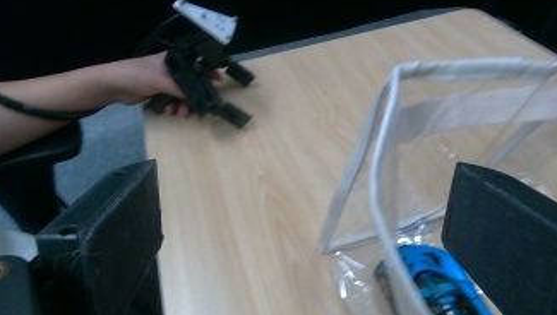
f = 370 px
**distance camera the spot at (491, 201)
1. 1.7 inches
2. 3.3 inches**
2.

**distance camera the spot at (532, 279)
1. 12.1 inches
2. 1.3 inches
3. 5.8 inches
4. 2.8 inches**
4.

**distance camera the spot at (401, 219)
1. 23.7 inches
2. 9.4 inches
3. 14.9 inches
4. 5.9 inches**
3.

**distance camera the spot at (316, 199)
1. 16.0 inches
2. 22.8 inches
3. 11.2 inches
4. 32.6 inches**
1.

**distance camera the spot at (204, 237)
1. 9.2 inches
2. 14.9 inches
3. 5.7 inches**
2.

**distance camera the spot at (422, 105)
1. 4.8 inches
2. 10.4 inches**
2.

